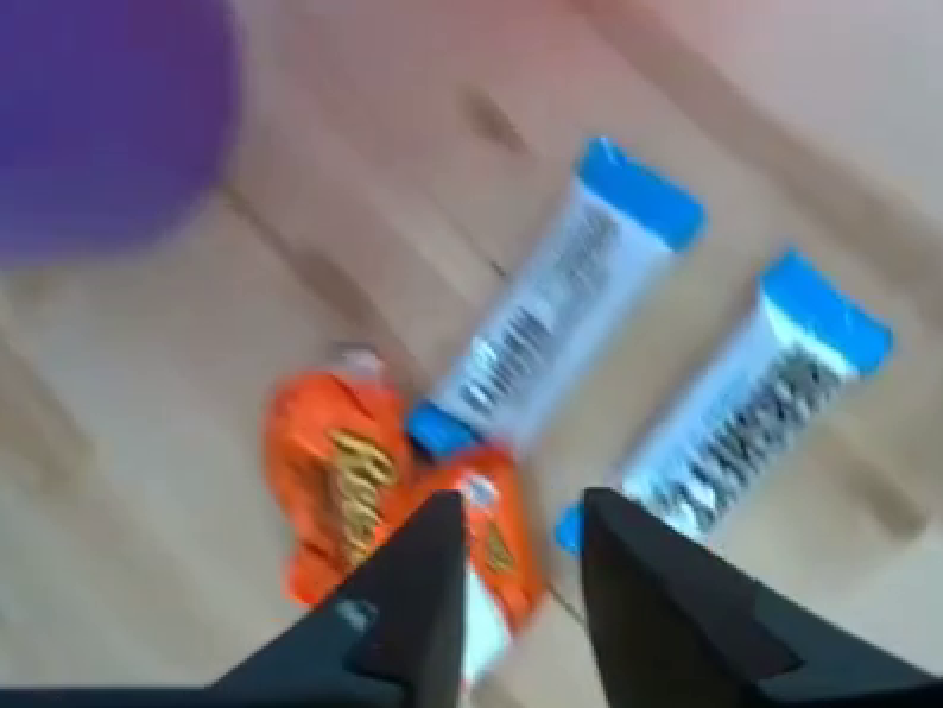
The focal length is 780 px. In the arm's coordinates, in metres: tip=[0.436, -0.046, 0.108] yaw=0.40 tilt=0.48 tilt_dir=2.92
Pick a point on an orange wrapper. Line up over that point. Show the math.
Orange wrapper: at (336, 440)
Going straight down, the gripper lands at: (660, 437)
Gap right in the picture: about -0.084 m
Gap up in the picture: about -0.003 m
Picture right, in the arm's axes = (cos(yaw), sin(yaw)) = (cos(0.40), sin(0.40)) = (0.921, 0.389)
Picture up, in the arm's axes = (-sin(yaw), cos(yaw)) = (-0.389, 0.921)
Move = gap right * picture right + gap up * picture up = -0.084 * (0.921, 0.389) + (-0.003) * (-0.389, 0.921) = (-0.076, -0.035) m
Goal = tip + move = (0.436, -0.046) + (-0.076, -0.035) = (0.360, -0.081) m
Length of the move = sqrt((-0.076)^2 + (-0.035)^2) = 0.084 m
Lined up to begin with (within 0.02 m)? 0.084 >= 0.02, so no
